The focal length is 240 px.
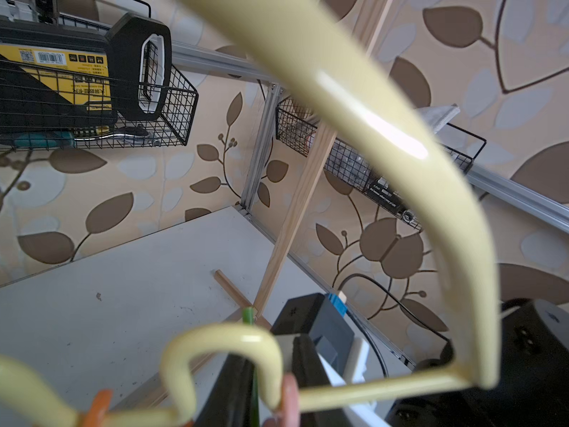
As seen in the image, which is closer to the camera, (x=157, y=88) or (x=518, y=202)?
(x=157, y=88)

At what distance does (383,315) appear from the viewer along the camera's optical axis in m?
0.680

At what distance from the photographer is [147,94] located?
351mm

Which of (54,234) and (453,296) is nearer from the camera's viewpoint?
(453,296)

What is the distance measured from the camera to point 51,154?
0.387m

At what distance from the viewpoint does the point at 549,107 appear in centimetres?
40.1

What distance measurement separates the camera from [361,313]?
721 millimetres

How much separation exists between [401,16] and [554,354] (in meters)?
0.573

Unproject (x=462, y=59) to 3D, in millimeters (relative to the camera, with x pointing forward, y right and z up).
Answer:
(444, 320, 261)

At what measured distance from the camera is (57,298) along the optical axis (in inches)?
16.85

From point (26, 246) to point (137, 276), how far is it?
0.645 ft

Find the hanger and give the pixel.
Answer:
(394, 121)

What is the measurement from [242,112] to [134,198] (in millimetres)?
351

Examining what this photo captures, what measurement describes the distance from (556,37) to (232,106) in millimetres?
599

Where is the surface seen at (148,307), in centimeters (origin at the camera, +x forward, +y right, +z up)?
(47.4, -27.9, -17.9)

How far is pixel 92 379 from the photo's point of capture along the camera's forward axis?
363 mm

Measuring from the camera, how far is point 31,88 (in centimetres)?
20.9

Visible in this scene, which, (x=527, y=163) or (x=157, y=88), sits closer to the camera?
(x=157, y=88)
